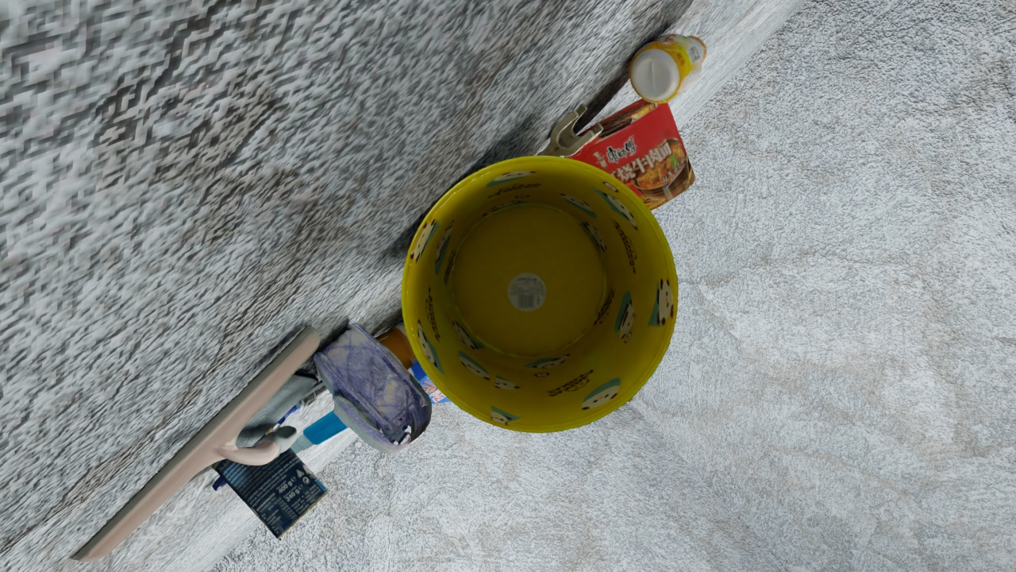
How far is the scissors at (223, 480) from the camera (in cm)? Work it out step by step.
Edges: (212, 489), (300, 407)
Real size across the line of sight ≈ 15.3 cm
Size in pixels = sqrt((300 - 212)^2 + (489 - 407)^2) = 120 px
Focal length ≈ 730 px
Distance = focal length * real size / size in pixels = 730 * 15.3 / 120 = 93.1 cm
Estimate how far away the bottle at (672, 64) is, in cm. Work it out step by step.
Edges: (629, 67), (701, 67)
Real size across the line of sight ≈ 7.6 cm
Size in pixels = 701 - 629 = 72 px
Distance = focal length * real size / size in pixels = 730 * 7.6 / 72 = 77.1 cm
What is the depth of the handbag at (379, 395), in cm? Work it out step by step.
Edges: (330, 343), (412, 440)
Real size across the line of sight ≈ 13.8 cm
Size in pixels = sqrt((412 - 330)^2 + (440 - 343)^2) = 127 px
Distance = focal length * real size / size in pixels = 730 * 13.8 / 127 = 79.3 cm
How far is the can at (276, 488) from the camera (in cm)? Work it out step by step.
Edges: (221, 460), (288, 530)
Real size across the line of sight ≈ 10.9 cm
Size in pixels = sqrt((288 - 221)^2 + (530 - 460)^2) = 97 px
Distance = focal length * real size / size in pixels = 730 * 10.9 / 97 = 82.0 cm
